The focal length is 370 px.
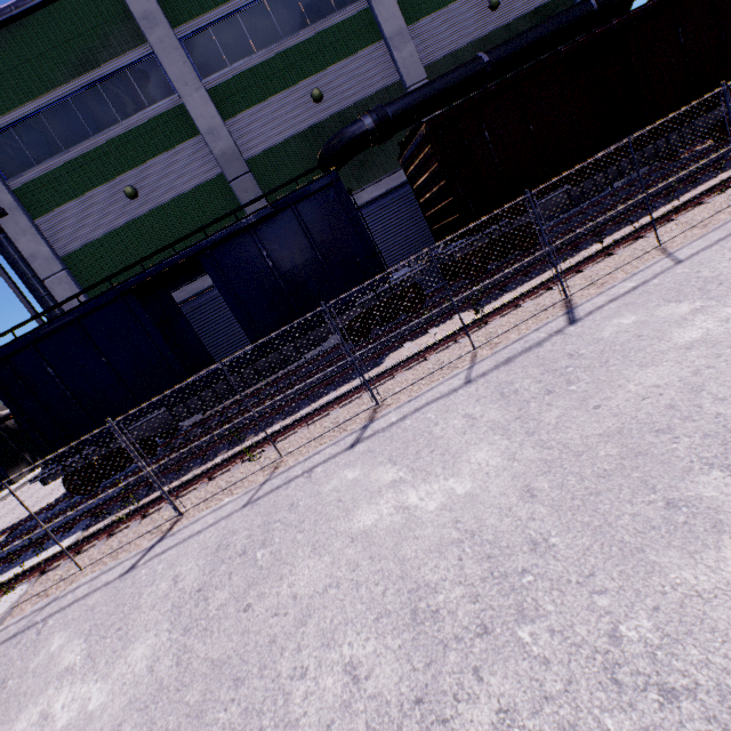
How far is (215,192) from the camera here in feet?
47.3

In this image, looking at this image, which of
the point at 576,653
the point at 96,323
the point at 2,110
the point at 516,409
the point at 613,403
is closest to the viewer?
the point at 576,653

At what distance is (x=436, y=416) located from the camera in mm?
5609

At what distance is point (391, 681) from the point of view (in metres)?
2.74

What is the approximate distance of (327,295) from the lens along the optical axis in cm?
1079

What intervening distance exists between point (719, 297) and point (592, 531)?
416 centimetres

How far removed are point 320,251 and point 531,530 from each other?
909cm

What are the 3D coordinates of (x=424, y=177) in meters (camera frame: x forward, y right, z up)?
(12.01, 1.93, 6.17)

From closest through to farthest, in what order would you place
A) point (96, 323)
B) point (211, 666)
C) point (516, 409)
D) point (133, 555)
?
point (211, 666)
point (516, 409)
point (133, 555)
point (96, 323)

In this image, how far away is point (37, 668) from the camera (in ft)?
16.2

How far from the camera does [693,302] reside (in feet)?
16.7

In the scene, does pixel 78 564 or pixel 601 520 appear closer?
pixel 601 520

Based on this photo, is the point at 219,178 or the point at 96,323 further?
the point at 219,178

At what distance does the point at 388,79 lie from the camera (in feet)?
47.9

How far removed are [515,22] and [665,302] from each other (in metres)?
16.2

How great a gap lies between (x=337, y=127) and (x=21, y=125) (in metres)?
11.4

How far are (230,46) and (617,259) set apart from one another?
1546cm

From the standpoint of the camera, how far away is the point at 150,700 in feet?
12.1

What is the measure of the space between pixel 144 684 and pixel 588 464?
17.1ft

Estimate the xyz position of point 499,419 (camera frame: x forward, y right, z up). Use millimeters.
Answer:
(5004, 1837, -743)

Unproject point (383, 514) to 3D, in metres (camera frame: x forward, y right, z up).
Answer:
(4.38, 0.21, -1.79)

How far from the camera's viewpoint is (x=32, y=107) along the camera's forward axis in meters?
13.0

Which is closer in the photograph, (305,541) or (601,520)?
(601,520)
